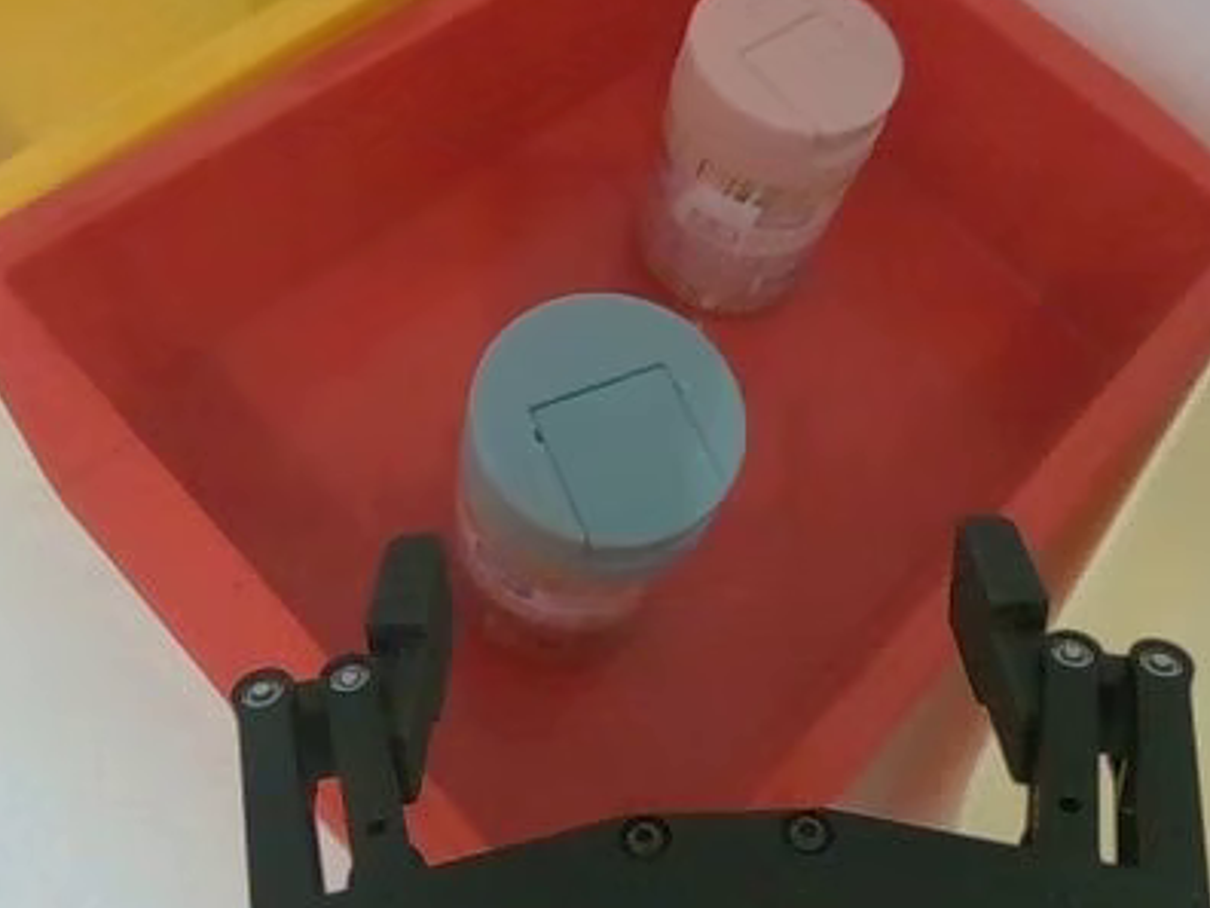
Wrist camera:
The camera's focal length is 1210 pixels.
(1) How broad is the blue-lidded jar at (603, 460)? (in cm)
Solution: Roughly 4.8 centimetres
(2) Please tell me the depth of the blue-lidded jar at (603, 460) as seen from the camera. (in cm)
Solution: Roughly 20.4 centimetres
